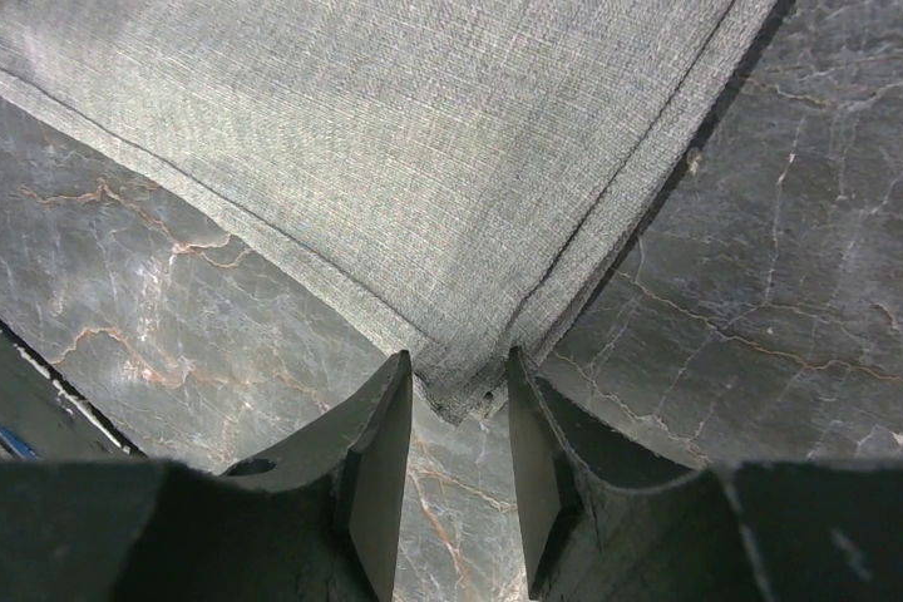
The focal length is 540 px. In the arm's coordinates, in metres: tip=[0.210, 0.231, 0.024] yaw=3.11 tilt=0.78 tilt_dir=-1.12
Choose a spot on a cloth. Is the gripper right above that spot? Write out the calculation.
Cloth: pixel (429, 144)
Where the gripper would land: (475, 352)
Error right in the picture ≈ -0.014 m
Error up in the picture ≈ 0.060 m
Picture right, in the arm's axes = (cos(yaw), sin(yaw)) = (cos(3.11), sin(3.11)) = (-1.000, 0.032)
Picture up, in the arm's axes = (-sin(yaw), cos(yaw)) = (-0.032, -1.000)
Move = error right · picture right + error up · picture up = -0.014 · (-1.000, 0.032) + 0.060 · (-0.032, -1.000) = (0.012, -0.060) m
New position = tip + move = (0.210, 0.231) + (0.012, -0.060) = (0.222, 0.171) m
Distance to move = √(0.012² + (-0.060)²) = 0.061 m
Lined up (within 0.02 m)? 0.061 ≥ 0.02, so no
